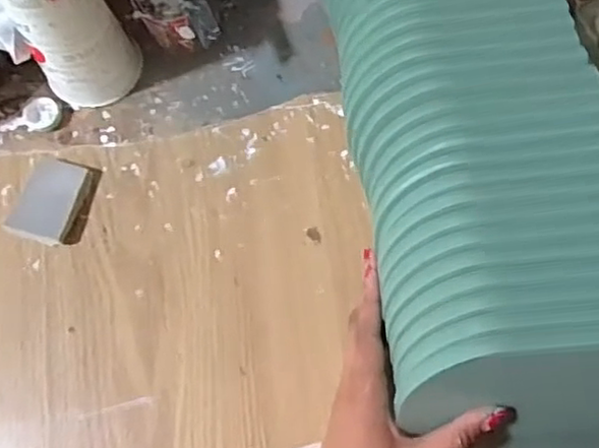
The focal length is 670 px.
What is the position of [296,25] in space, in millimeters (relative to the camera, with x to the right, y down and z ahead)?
(-2, -193, 628)

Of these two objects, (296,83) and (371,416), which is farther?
(296,83)

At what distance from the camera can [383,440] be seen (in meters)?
0.452

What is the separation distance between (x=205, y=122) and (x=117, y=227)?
119mm

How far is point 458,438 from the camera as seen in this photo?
0.442 metres

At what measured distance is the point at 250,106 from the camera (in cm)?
61.4

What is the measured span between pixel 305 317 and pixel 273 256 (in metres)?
0.058

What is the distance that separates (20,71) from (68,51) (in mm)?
115

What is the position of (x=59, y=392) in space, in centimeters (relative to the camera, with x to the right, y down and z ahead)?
(-18.3, 12.6, 56.4)

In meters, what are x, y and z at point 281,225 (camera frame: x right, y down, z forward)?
(-0.014, -0.002, 0.579)

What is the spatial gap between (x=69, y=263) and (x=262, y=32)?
268 mm

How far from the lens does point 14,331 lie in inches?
22.82

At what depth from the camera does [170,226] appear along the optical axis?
59.0 cm

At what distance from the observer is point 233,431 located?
53.7 centimetres

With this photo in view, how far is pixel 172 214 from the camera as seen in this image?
0.593 meters

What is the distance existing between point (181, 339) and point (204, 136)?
0.581ft

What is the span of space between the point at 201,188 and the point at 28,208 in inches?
5.70

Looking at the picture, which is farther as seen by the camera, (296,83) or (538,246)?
(296,83)

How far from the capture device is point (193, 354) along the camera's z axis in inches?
21.93

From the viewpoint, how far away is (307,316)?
557mm
